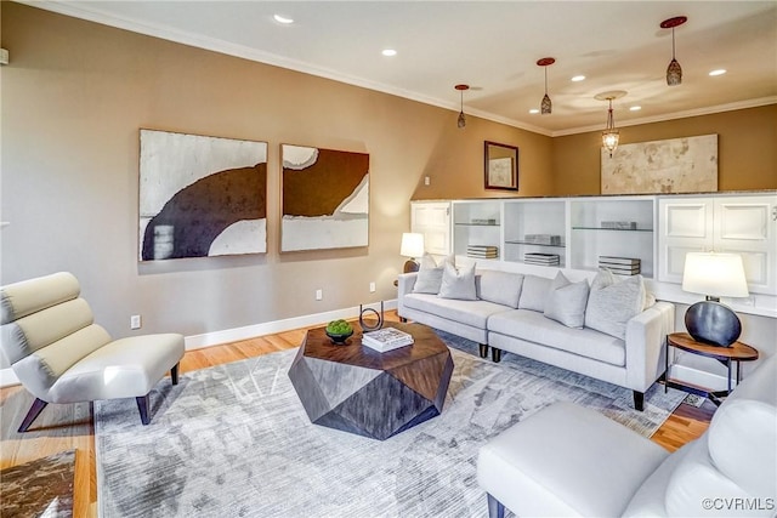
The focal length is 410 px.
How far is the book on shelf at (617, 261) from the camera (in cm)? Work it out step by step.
Edge pixels: (598, 259), (641, 262)
Physical size ~ 38.4 cm
Size in the image = sqrt((641 - 598)**2 + (262 - 259)**2) = 43 px
Distance = focal length * physical size / size in the image = 410 * 38.4 / 43 = 366.1 cm
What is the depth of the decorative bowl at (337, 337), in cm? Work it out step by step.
Edge pixels: (325, 334), (353, 334)
Physical size ~ 18.9 cm
Size in the image = 353 - 325 = 28 px
Distance = focal length * physical size / size in the image = 410 * 18.9 / 28 = 276.7 cm
